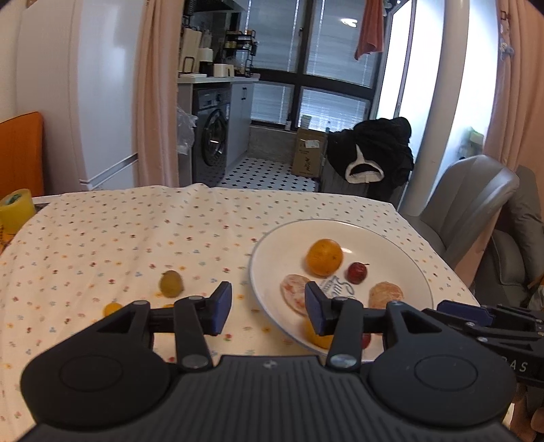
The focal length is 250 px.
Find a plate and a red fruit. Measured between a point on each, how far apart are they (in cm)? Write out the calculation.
Plate: pixel (278, 255), depth ≈ 28.7 cm
Red fruit: pixel (356, 273), depth ≈ 27.9 cm
Offset across the image ≈ 9.3 cm
Depth offset = 28.7 - 27.9 = 0.8 cm
Straight-line distance = √(offset across the image² + depth offset²) = √(9.3² + 0.8²) = 9.3 cm
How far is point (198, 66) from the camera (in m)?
1.57
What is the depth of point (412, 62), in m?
1.27
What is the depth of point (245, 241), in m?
0.34
